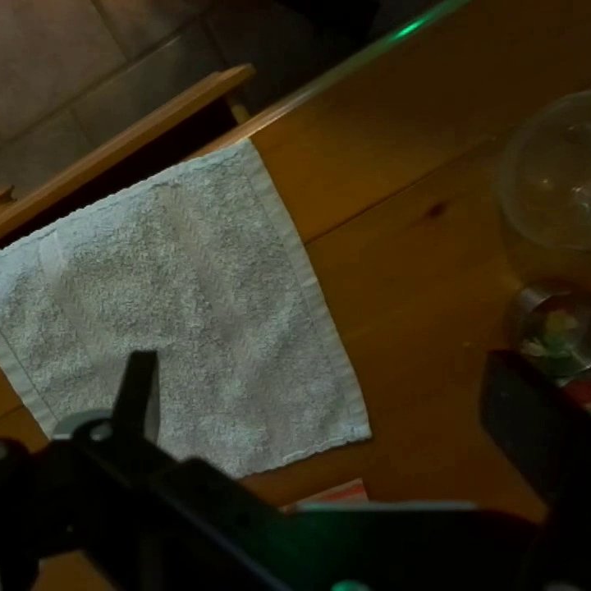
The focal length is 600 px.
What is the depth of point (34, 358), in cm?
43.1
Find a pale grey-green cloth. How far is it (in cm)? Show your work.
Pixel: (190, 287)
Endpoints: (22, 402), (318, 283)
Size in the image = sqrt((318 - 22)^2 + (402 - 283)^2) = 319 px
Real size: about 23.2 cm
Distance from the camera = focal length * real size / size in the image = 600 * 23.2 / 319 = 43.6 cm
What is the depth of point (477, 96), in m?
0.377
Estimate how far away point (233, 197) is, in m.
0.392
